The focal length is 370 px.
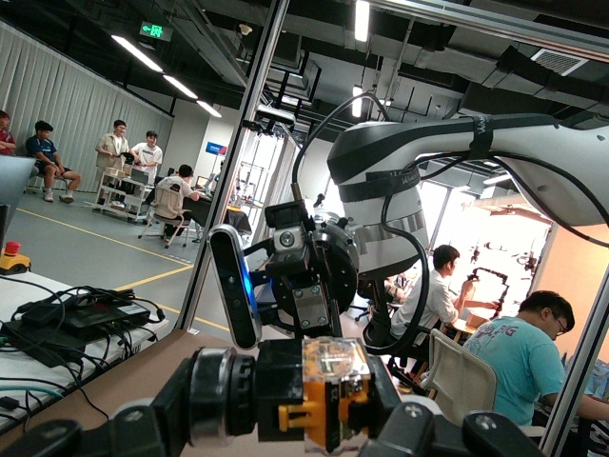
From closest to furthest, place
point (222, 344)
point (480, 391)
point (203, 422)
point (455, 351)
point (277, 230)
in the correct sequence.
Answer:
point (203, 422) → point (277, 230) → point (222, 344) → point (480, 391) → point (455, 351)

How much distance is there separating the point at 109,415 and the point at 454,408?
151.4 cm

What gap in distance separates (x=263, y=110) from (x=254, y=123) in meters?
0.049

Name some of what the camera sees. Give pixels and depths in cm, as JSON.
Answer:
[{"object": "switch", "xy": [322, 394], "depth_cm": 12.3}]

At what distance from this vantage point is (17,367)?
0.762 m

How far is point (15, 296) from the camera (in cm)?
107.2

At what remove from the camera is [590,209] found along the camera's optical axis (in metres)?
0.378

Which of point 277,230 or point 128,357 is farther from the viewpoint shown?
point 128,357

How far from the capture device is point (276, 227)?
311mm

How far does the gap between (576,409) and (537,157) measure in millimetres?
1112

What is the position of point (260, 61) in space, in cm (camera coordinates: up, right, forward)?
(50.7, -14.0, 108.8)

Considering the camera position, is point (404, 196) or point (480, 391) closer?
point (404, 196)

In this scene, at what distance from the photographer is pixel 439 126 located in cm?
38.0

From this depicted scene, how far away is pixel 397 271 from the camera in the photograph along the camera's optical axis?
39.8 cm

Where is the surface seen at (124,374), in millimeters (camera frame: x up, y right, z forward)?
(-335, -433, 863)

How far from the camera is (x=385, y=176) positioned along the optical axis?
38.0 centimetres

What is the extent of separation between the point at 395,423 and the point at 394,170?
30.9 cm

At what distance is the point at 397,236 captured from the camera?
1.276 feet
